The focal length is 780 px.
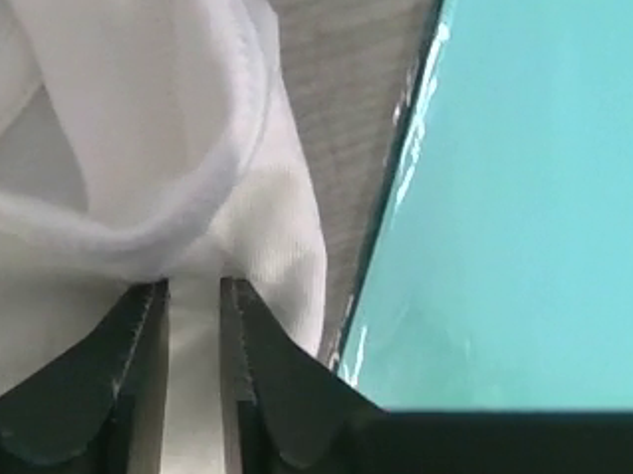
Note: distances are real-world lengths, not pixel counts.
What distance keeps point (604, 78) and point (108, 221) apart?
9.9 centimetres

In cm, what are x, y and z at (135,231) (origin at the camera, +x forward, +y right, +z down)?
(12.4, -2.9, -0.1)

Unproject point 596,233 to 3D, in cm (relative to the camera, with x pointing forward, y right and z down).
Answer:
(17.5, 5.8, -0.1)

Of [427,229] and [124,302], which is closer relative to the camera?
[124,302]

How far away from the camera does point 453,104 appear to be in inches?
5.93

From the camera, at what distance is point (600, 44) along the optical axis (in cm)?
15.4

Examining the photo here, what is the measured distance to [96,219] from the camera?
0.417 feet

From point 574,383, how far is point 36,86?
0.462 ft

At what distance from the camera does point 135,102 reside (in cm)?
12.2

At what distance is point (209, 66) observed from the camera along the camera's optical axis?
119mm

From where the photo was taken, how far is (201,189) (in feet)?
0.406

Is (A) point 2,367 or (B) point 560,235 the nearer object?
(A) point 2,367

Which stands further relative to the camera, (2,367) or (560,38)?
(560,38)

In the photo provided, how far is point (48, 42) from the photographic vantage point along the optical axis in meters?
0.117

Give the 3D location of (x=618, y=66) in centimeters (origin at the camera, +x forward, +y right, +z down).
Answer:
(15.7, 5.7, -3.3)

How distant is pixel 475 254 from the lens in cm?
16.9

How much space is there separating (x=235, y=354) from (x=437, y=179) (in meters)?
0.071

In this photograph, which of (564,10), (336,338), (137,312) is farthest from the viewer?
(336,338)

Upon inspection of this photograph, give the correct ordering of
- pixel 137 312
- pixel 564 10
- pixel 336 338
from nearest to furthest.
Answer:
1. pixel 137 312
2. pixel 564 10
3. pixel 336 338

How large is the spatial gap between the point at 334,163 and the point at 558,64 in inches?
1.83

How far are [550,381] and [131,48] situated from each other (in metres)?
0.127

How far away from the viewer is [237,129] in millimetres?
122

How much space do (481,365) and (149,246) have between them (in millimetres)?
91
